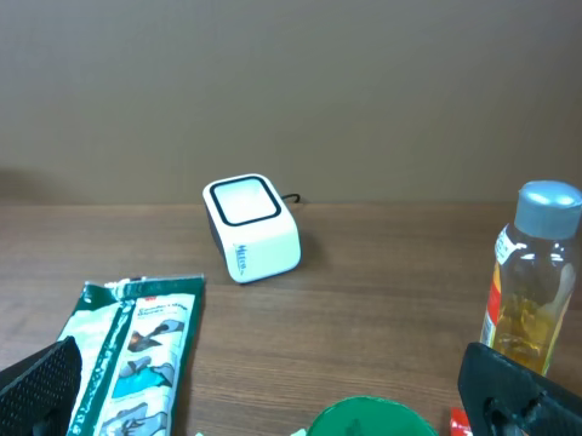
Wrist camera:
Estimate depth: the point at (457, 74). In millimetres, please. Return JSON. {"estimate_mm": 526}
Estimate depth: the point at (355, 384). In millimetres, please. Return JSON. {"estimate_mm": 315}
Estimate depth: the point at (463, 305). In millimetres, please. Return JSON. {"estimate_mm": 393}
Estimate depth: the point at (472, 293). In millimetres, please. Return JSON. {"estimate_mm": 410}
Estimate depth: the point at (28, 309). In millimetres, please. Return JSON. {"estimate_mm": 430}
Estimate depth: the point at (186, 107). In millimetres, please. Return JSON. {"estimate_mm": 603}
